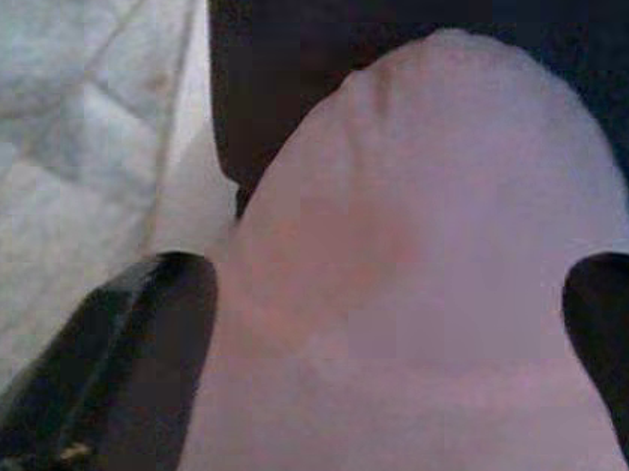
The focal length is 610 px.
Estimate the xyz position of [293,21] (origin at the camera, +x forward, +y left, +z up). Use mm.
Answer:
(248, 8, 87)

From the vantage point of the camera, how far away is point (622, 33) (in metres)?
0.184

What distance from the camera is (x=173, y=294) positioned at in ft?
0.271

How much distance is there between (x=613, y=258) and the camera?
3.53 inches

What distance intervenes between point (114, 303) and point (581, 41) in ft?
0.578

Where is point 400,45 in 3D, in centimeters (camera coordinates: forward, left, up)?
(22.6, -3.3, 7.2)

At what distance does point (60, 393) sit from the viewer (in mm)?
63

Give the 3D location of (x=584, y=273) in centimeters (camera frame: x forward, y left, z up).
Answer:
(9.6, -4.4, -0.6)

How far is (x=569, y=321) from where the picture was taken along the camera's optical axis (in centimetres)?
10.2

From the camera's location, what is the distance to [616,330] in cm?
8.6

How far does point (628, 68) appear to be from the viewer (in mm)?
192

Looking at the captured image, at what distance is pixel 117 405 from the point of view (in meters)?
0.064

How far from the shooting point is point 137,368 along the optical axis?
0.224 feet

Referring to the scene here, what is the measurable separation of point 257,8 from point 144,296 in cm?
20.4
